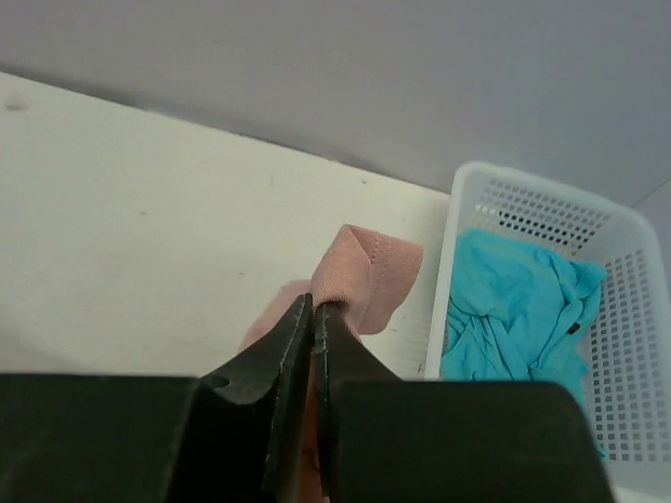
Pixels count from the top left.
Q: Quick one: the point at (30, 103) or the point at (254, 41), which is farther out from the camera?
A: The point at (30, 103) is deeper.
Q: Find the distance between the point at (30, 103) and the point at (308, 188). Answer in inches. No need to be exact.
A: It comes to 17 inches.
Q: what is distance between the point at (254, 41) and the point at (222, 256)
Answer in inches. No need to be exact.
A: 10 inches or so.
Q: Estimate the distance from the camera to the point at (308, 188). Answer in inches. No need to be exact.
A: Somewhere near 24 inches.
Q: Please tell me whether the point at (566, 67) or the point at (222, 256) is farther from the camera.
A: I think the point at (222, 256).
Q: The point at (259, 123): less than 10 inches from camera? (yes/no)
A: No
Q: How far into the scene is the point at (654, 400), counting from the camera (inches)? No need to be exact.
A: Estimated at 17 inches.
